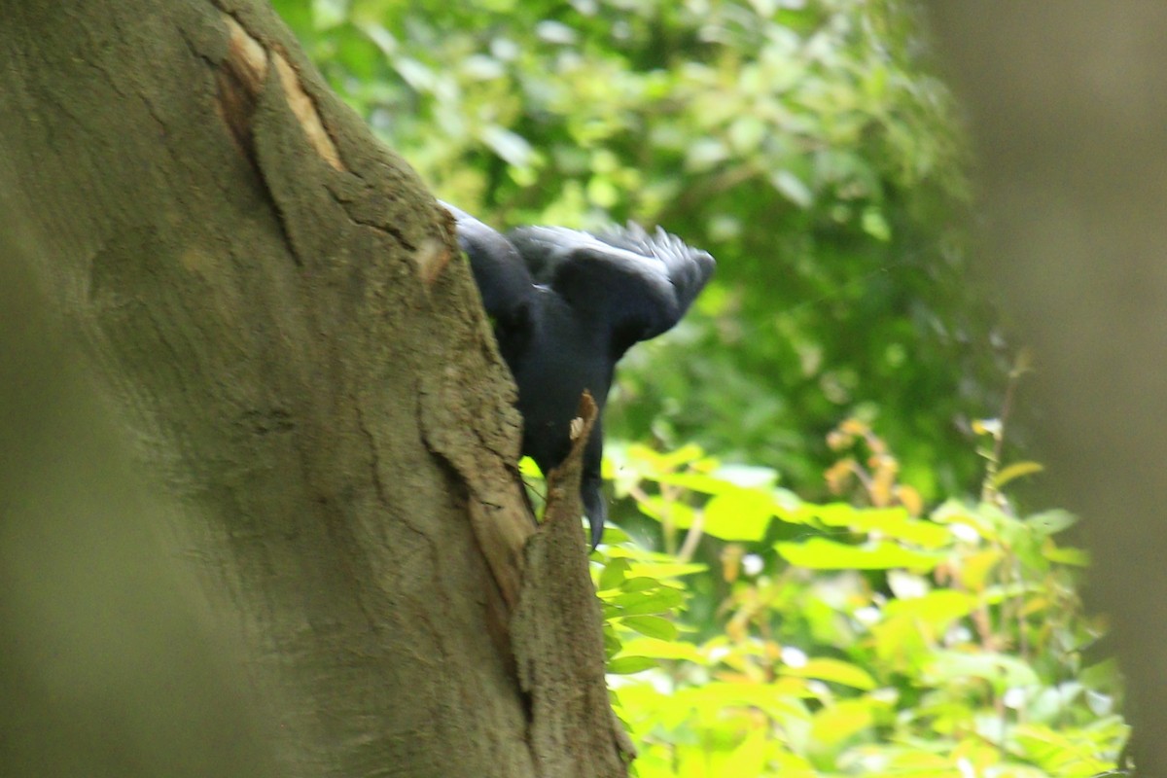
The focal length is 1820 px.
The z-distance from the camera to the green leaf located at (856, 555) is 151.4 cm.
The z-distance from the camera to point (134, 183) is 90.7 cm.
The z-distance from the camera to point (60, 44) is 90.3 cm.
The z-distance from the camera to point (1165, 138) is 66.9 cm.
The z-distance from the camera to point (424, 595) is 94.5 cm.
